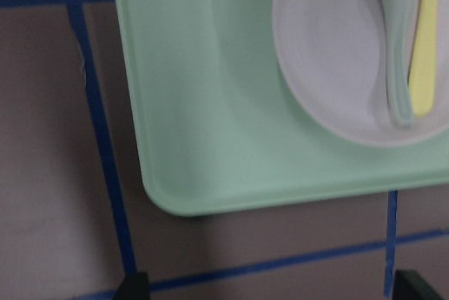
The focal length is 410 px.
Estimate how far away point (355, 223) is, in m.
0.35
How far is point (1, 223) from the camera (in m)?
0.28
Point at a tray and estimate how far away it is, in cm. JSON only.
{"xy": [207, 109], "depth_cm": 28.5}
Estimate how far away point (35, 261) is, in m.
0.29
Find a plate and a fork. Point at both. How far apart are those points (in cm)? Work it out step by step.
Plate: pixel (330, 56), depth ~ 29.3 cm
Fork: pixel (424, 56), depth ~ 30.3 cm
Difference in the image plane ~ 7.3 cm
Depth difference = 30.3 - 29.3 = 1.0 cm
Distance = sqrt(difference in the image plane**2 + depth difference**2) = sqrt(7.3**2 + 1.0**2) = 7.4 cm
